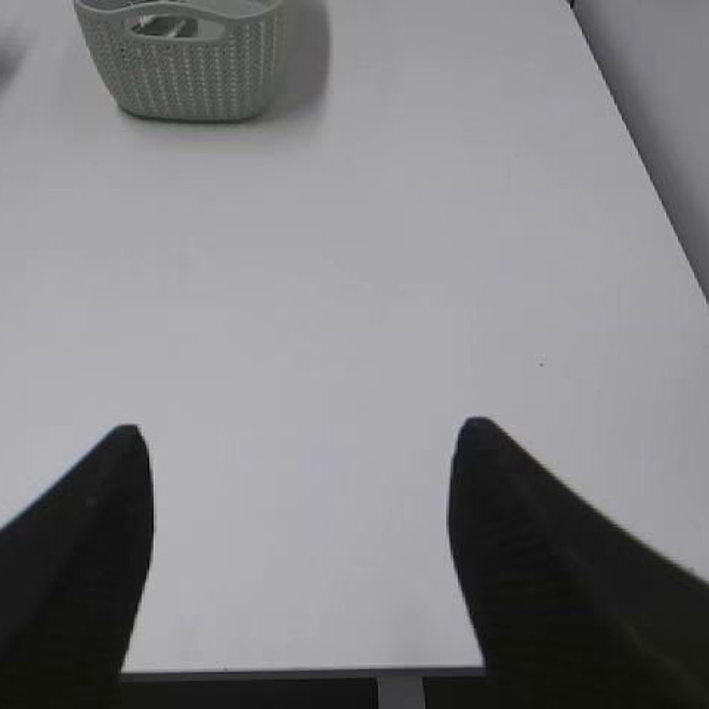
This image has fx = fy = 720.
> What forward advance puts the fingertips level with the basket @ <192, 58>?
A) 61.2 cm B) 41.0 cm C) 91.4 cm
B
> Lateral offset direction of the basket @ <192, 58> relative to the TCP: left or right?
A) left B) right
A
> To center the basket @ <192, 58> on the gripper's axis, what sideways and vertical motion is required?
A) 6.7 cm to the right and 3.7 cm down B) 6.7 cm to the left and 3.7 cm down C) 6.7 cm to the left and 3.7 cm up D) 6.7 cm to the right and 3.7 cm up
C
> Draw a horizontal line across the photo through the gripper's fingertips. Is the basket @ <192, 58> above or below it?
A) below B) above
B
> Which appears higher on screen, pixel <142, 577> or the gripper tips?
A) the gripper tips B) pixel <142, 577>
A
